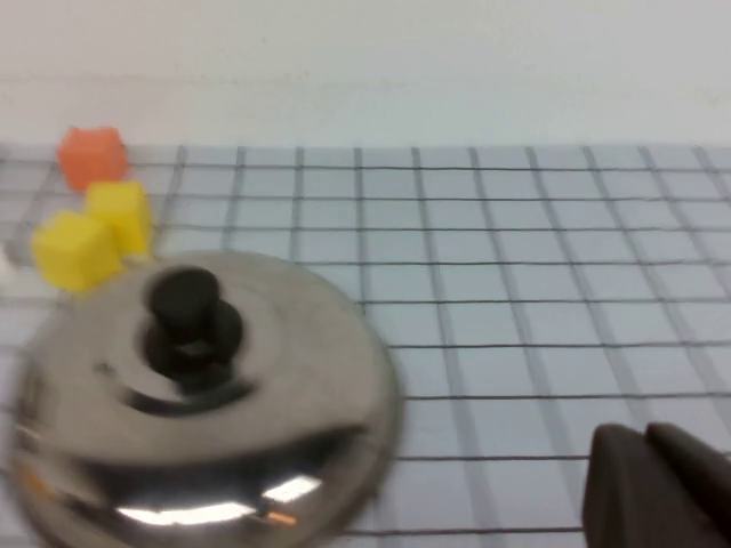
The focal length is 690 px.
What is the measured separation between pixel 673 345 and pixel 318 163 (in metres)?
0.301

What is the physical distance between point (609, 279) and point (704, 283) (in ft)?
0.209

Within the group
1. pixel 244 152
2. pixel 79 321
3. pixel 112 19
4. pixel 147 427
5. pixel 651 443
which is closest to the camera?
pixel 651 443

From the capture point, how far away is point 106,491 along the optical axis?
31.2cm

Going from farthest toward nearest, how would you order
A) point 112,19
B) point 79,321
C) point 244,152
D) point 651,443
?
point 244,152, point 112,19, point 79,321, point 651,443

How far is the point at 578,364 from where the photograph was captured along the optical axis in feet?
1.362

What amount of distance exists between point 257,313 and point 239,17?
0.840 ft

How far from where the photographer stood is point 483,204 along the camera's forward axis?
1.759 feet

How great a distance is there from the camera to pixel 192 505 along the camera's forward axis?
308 mm

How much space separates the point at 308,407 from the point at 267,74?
1.005 feet

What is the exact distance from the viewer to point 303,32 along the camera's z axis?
525mm

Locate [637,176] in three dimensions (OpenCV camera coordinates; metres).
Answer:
(0.225, -0.092, 0.571)

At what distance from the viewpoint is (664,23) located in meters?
0.531

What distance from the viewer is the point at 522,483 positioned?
1.160 feet

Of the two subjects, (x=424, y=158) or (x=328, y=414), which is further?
(x=424, y=158)

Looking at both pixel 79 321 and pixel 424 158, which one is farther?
pixel 424 158

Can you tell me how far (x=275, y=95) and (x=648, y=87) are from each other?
30.1 cm

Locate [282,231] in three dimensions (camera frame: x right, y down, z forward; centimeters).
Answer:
(-5.9, -4.2, 50.5)

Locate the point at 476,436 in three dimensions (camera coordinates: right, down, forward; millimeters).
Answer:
(61, 80, 375)

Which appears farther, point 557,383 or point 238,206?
point 238,206

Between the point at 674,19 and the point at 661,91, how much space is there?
2.36 inches

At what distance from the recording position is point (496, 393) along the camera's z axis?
15.64 inches

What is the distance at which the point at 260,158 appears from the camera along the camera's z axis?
0.573m
